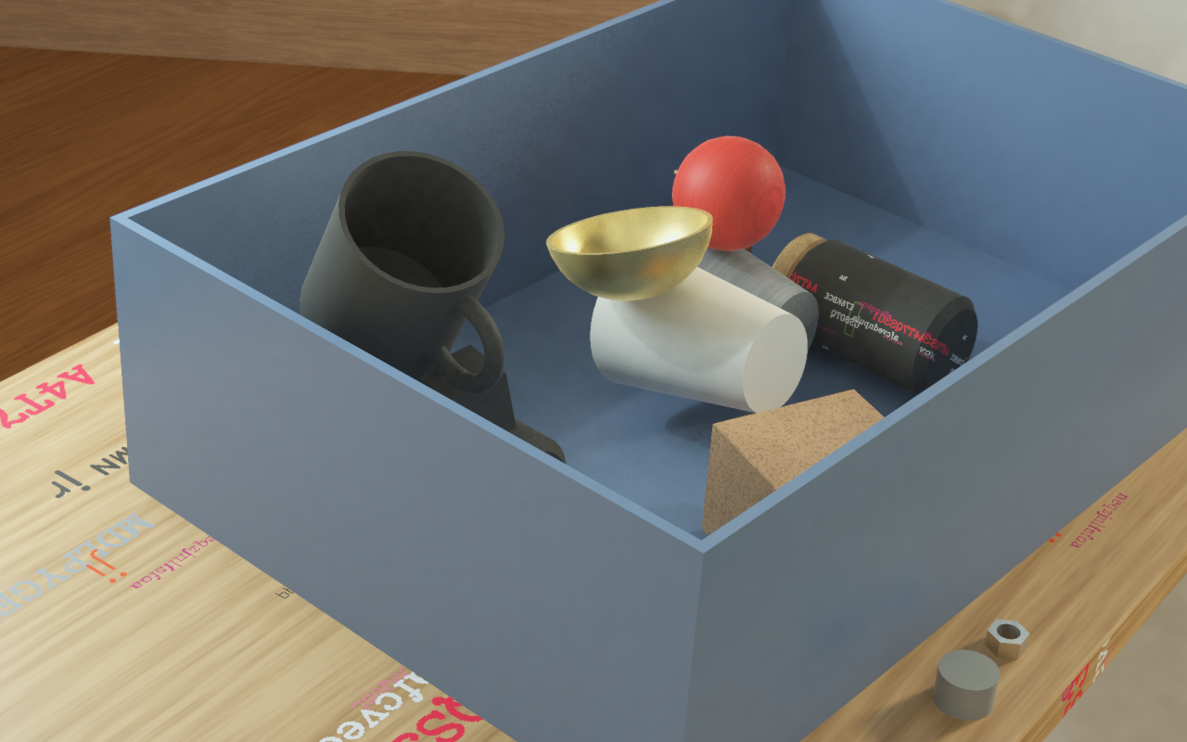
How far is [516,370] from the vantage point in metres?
1.298

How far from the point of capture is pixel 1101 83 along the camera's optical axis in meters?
1.350

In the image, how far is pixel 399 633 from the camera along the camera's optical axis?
1.053 metres

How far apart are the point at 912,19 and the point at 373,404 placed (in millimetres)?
601

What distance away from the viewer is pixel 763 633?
95.0 cm

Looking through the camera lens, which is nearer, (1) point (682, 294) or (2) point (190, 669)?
(2) point (190, 669)

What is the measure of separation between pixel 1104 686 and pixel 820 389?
2.612 feet

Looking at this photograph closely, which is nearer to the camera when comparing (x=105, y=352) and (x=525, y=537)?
(x=525, y=537)

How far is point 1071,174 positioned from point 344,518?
0.598 meters

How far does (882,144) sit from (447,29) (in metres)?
2.472

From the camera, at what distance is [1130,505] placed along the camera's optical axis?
1219 mm

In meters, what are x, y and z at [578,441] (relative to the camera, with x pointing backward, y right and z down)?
(-1.236, -0.009, 0.042)

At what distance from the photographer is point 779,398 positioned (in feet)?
3.890

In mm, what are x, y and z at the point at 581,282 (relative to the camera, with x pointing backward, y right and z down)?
(-1150, -6, -49)

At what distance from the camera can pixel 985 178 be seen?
1.439 metres

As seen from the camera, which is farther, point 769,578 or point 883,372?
point 883,372

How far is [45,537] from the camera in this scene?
113.4cm
